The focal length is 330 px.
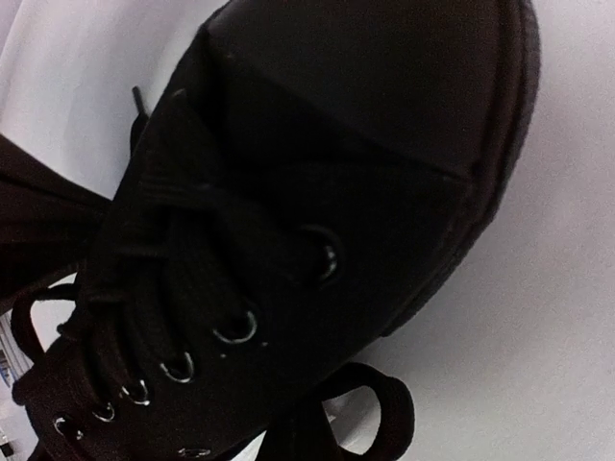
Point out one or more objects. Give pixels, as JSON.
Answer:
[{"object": "shoe", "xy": [317, 144]}]

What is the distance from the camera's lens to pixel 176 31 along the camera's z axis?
118 millimetres

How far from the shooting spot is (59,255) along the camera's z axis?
0.11 m

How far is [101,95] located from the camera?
144mm

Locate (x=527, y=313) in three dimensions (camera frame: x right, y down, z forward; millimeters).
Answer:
(59, 21, 70)

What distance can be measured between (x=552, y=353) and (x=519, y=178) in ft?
0.16

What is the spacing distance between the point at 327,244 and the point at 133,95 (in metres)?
0.13

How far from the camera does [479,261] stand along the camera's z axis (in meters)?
0.08

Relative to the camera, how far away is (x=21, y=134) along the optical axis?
209mm

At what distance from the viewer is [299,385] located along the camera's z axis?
0.170 feet

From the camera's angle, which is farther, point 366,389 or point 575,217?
point 366,389

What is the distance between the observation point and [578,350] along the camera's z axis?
0.207 ft

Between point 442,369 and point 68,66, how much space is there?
0.26 m

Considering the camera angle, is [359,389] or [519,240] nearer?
[519,240]

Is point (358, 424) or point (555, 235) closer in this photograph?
point (555, 235)

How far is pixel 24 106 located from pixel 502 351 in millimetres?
359

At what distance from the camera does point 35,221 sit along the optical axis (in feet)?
0.27

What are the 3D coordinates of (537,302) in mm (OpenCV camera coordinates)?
(61, 18, 69)
